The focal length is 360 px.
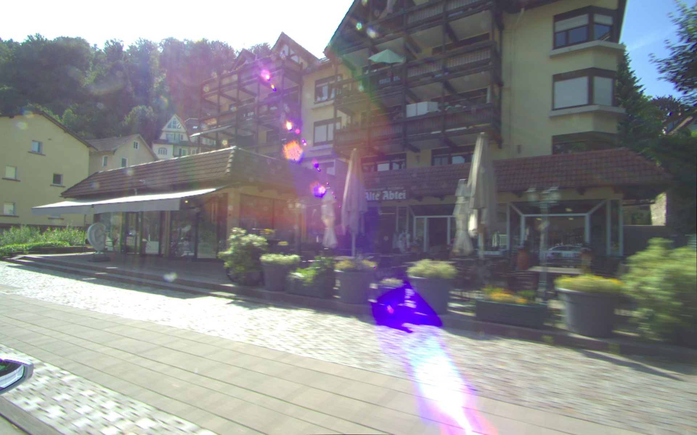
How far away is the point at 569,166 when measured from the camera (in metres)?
13.4

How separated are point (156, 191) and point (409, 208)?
1150 centimetres

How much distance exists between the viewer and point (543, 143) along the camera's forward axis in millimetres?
16402

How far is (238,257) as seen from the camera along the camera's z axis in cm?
858

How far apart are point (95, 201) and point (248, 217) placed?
321 inches

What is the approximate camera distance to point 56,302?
25.0 feet

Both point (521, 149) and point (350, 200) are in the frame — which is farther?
point (521, 149)

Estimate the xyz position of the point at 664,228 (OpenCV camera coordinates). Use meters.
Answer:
(21.32, 0.31, 24.08)

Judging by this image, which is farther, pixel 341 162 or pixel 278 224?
pixel 341 162

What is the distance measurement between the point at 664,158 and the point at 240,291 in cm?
2979

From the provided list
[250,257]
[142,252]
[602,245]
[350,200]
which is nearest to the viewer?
[250,257]

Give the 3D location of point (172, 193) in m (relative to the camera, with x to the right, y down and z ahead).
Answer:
(-6.74, -1.12, 13.60)

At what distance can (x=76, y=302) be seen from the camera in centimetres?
760

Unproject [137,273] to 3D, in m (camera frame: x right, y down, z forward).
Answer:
(-6.58, 1.47, 11.08)

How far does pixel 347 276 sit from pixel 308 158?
1814cm

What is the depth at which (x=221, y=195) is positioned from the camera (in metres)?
14.8

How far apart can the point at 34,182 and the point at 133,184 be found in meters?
35.0

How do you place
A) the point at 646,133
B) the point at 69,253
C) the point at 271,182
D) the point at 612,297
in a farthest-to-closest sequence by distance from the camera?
the point at 646,133 > the point at 69,253 > the point at 271,182 > the point at 612,297

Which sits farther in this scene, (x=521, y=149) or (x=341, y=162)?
(x=341, y=162)

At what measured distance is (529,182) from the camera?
13.6m

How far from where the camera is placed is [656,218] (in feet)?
94.0

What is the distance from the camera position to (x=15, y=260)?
53.0 feet

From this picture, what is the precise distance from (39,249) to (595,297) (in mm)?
23514
